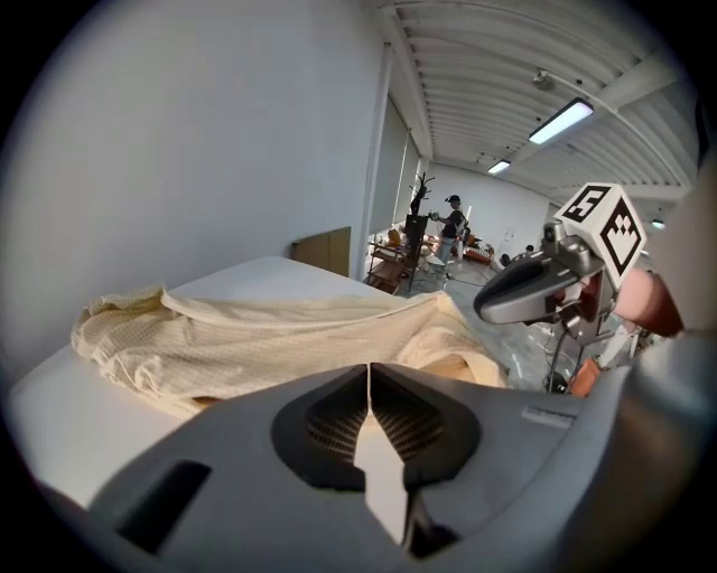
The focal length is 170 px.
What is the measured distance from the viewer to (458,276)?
3.250 metres

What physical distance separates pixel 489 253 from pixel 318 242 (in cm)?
476.9

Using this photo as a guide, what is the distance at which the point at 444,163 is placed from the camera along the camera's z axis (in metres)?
3.759

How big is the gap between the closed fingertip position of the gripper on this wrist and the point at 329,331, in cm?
12.0

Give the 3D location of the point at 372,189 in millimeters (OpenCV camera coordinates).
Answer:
(80, -820, 1346)

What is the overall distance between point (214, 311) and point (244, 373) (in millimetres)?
148

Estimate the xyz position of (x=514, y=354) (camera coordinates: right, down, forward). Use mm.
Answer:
(1787, 822, 1521)

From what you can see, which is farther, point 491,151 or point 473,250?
point 473,250

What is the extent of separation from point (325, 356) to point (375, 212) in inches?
87.27

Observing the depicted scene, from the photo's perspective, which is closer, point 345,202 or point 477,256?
point 345,202

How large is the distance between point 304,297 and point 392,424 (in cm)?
26.1

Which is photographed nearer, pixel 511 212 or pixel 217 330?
pixel 217 330

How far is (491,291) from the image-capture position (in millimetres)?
171

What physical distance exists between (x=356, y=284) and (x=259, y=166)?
56.7 centimetres

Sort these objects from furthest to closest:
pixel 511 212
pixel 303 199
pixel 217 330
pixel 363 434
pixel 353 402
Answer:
pixel 511 212, pixel 303 199, pixel 217 330, pixel 363 434, pixel 353 402

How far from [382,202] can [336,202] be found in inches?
58.08

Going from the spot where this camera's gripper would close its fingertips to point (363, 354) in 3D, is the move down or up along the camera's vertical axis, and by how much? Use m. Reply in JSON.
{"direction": "down", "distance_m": 0.030}

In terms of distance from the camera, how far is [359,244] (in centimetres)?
153.8

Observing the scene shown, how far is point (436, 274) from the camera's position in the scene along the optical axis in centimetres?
308.3

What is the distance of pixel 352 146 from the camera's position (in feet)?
3.063

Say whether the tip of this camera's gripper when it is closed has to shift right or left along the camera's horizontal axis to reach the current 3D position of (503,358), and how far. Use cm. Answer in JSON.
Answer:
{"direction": "right", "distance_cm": 154.6}

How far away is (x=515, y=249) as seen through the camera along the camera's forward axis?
3414 millimetres

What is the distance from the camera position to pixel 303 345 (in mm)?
196

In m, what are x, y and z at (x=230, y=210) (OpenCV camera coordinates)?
(-0.435, -0.243, 0.446)

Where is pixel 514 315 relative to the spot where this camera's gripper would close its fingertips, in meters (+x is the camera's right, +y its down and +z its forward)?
(0.140, -0.024, 0.022)

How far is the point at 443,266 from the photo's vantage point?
2.725 meters

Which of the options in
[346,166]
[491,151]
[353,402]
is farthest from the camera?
[491,151]
